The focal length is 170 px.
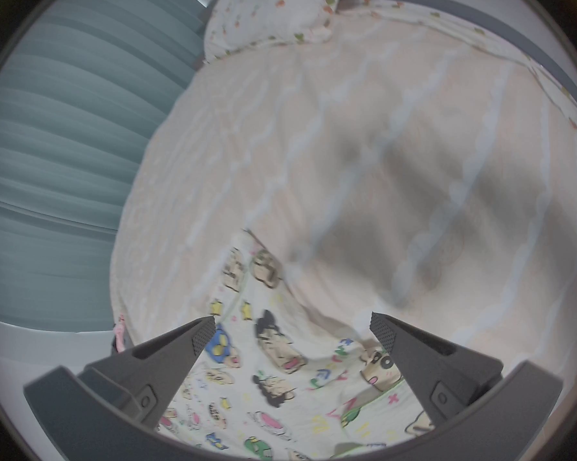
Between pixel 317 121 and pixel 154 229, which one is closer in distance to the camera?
pixel 317 121

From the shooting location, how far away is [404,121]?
0.380 feet

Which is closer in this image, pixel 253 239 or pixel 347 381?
pixel 347 381

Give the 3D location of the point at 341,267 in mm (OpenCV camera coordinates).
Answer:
(43, 30, 131)

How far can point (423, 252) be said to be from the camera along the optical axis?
0.100 metres

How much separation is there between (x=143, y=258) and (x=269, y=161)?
18.76 inches

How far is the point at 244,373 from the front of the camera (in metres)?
0.147

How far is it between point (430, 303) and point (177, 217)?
0.383 meters

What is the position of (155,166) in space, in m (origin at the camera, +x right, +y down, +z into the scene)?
(-0.479, -0.234, 0.482)

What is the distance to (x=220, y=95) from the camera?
31.1 cm

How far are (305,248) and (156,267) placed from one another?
368 mm

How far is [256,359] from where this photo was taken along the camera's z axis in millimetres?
145

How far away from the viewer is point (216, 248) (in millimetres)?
211

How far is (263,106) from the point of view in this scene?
0.705 ft

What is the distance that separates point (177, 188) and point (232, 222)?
0.222 meters

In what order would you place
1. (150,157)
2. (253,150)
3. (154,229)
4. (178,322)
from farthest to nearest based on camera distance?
1. (150,157)
2. (154,229)
3. (178,322)
4. (253,150)

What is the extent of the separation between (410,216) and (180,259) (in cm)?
32.2

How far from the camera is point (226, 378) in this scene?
14.7 centimetres

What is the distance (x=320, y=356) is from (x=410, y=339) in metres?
0.082

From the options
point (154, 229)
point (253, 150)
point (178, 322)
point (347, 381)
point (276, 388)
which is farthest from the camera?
point (154, 229)

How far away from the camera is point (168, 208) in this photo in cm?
32.2

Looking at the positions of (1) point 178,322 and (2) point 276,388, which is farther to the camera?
(1) point 178,322

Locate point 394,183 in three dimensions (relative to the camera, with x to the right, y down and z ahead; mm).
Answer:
(83, -38, 117)
